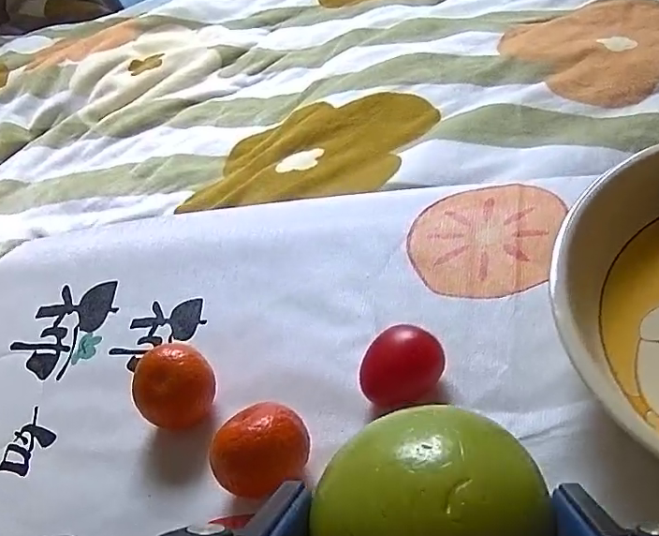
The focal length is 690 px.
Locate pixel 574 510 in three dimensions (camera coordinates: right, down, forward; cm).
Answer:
(4.3, 4.3, 11.3)

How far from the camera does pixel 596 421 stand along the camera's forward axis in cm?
24.5

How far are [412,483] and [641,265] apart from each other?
0.210 meters

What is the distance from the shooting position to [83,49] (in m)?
1.140

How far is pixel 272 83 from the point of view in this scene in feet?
3.116

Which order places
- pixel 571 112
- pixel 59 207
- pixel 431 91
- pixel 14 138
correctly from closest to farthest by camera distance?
1. pixel 571 112
2. pixel 431 91
3. pixel 59 207
4. pixel 14 138

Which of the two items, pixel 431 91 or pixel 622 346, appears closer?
pixel 622 346

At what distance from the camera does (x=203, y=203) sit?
76.5cm

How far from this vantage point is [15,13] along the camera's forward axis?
1588 millimetres

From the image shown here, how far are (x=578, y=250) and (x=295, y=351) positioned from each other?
13.2 centimetres

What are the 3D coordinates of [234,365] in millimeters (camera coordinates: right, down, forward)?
(-44, 44, 319)

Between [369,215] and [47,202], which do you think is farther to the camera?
[47,202]

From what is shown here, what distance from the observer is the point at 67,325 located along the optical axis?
1.240 feet

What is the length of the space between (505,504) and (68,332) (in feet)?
1.027

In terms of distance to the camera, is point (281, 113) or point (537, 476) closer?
point (537, 476)

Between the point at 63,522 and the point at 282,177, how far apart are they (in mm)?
506

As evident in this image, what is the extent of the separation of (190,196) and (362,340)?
528 millimetres

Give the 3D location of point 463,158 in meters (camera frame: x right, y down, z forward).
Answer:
(0.129, -0.107, 0.666)

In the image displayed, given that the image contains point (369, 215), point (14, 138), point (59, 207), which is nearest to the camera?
point (369, 215)

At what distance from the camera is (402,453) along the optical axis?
12.5cm

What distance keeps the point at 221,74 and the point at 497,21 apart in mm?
406

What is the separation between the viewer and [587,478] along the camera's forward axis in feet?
0.752

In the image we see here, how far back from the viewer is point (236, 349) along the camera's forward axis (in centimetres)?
32.7
